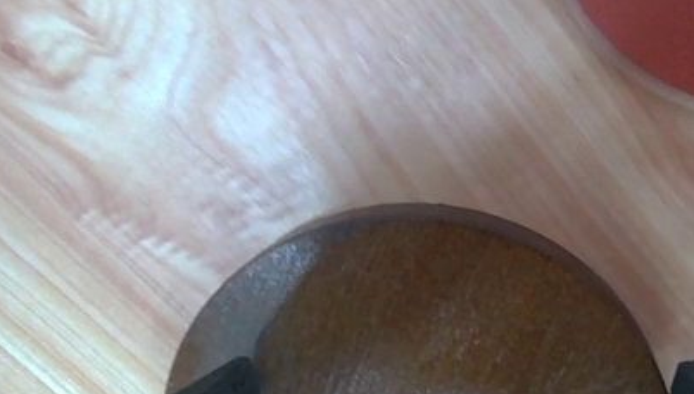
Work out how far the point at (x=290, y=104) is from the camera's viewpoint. 15.4 cm
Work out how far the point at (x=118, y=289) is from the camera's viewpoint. 17.1 cm
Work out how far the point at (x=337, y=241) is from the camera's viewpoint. 14.3 cm
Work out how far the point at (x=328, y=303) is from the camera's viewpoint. 14.5 cm
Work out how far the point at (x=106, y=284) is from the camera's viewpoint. 17.2 cm
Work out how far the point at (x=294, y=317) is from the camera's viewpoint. 14.7 cm
